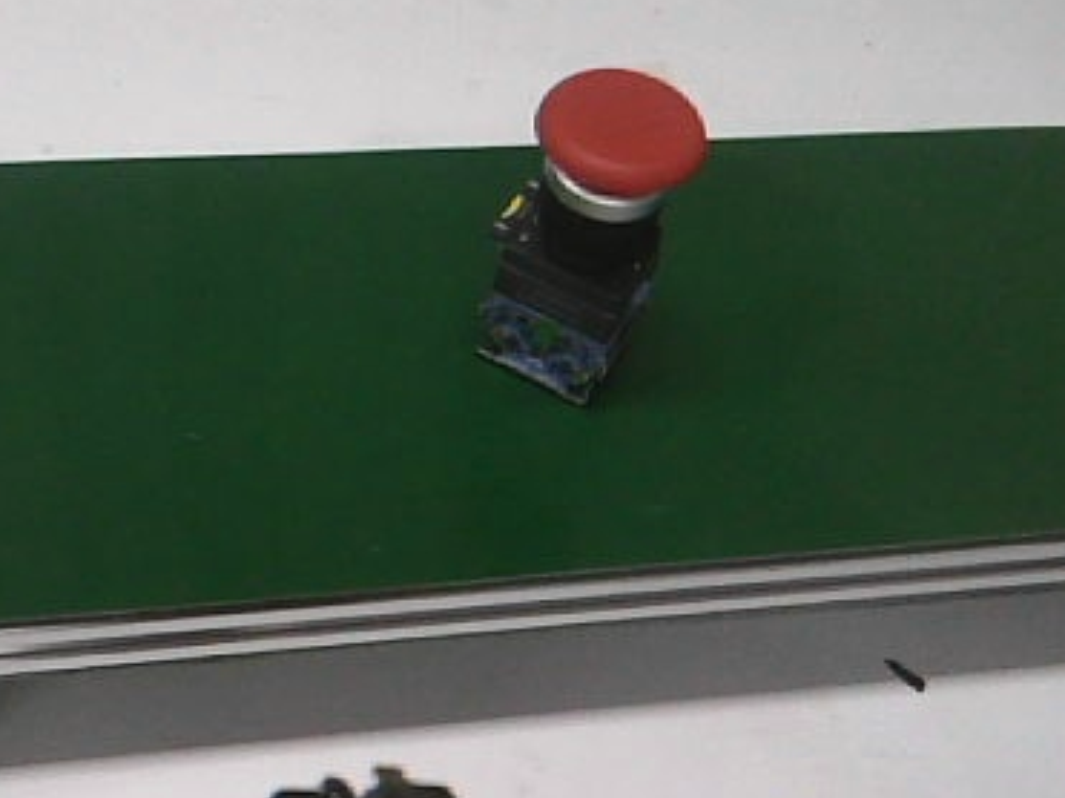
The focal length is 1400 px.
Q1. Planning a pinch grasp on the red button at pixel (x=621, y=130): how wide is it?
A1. 0.036 metres

